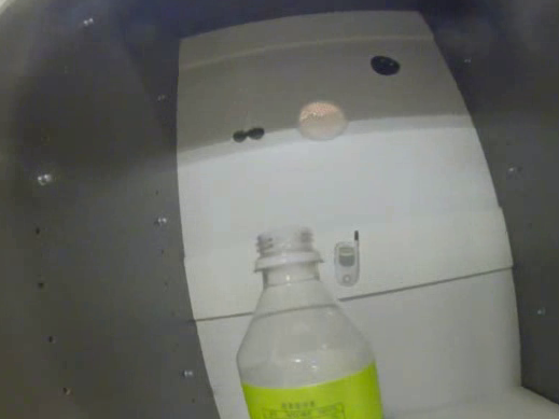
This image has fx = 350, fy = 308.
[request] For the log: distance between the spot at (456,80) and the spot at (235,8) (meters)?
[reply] 0.330 m
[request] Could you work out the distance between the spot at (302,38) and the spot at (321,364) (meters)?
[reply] 0.486 m
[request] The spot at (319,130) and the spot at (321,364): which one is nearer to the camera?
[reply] the spot at (321,364)
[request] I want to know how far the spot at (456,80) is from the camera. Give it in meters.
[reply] 0.396 m
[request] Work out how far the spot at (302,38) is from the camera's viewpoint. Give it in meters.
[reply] 0.450 m
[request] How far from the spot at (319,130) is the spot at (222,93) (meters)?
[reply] 0.145 m
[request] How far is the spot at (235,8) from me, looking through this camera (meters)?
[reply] 0.424 m
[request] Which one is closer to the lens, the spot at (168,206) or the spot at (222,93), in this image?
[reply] the spot at (168,206)
